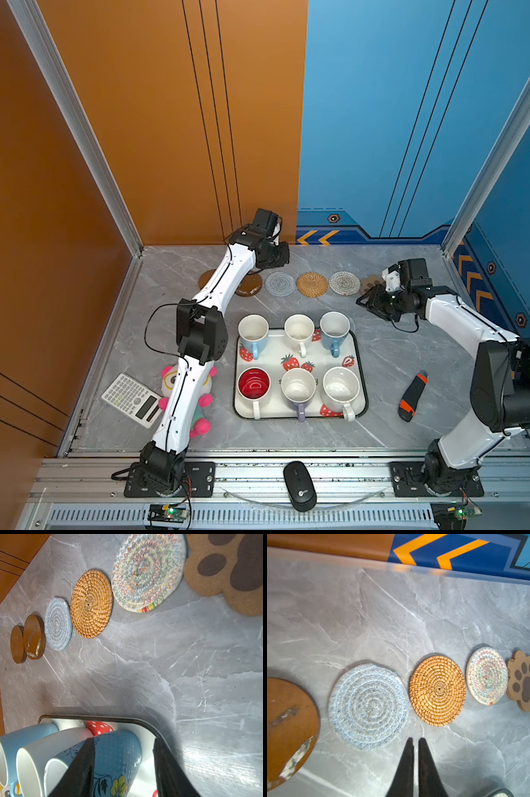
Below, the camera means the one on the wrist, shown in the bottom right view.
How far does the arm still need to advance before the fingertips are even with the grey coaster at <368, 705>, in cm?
9.3 cm.

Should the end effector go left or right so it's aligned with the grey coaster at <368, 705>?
Left.

